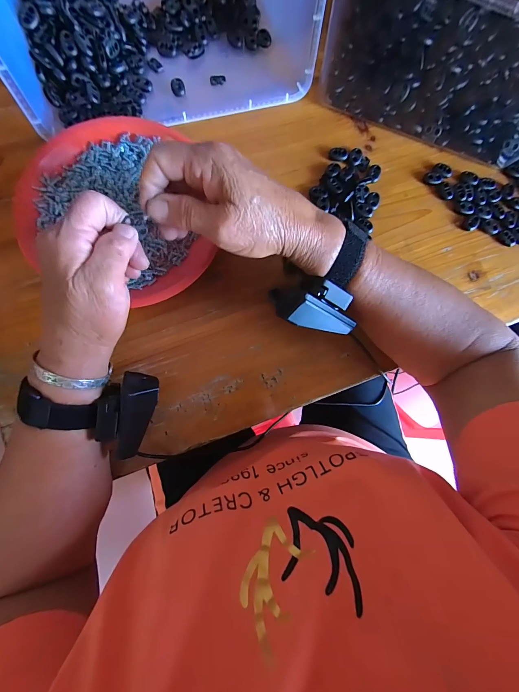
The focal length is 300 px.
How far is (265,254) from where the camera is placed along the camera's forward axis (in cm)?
23.2

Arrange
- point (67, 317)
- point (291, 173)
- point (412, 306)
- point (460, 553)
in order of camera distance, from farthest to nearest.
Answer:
point (291, 173)
point (412, 306)
point (67, 317)
point (460, 553)

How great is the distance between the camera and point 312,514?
0.22m

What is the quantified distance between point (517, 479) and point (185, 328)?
0.29 m

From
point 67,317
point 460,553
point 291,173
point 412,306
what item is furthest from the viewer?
point 291,173

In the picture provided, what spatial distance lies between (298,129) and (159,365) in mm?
315

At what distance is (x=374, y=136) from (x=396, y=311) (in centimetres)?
25.0

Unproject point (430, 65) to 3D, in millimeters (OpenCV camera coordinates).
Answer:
(200, -327, 351)

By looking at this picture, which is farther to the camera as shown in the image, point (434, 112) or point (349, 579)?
point (434, 112)

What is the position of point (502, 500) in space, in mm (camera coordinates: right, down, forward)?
(148, 94, 184)

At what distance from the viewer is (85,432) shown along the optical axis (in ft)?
0.77

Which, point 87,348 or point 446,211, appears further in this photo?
point 446,211

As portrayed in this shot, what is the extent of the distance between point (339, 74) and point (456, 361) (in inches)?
14.24

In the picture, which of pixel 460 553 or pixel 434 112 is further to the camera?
pixel 434 112

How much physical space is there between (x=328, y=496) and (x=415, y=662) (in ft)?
0.31

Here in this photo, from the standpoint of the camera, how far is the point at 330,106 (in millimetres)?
361

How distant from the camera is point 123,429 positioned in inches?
9.34

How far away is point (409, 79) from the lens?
1.153ft

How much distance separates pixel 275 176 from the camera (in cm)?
34.1

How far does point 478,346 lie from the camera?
0.25 m

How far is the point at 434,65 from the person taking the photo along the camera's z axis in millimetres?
349

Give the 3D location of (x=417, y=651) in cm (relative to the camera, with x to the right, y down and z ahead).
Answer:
(7.5, 14.4, 14.2)

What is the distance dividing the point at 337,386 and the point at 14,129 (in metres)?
0.45
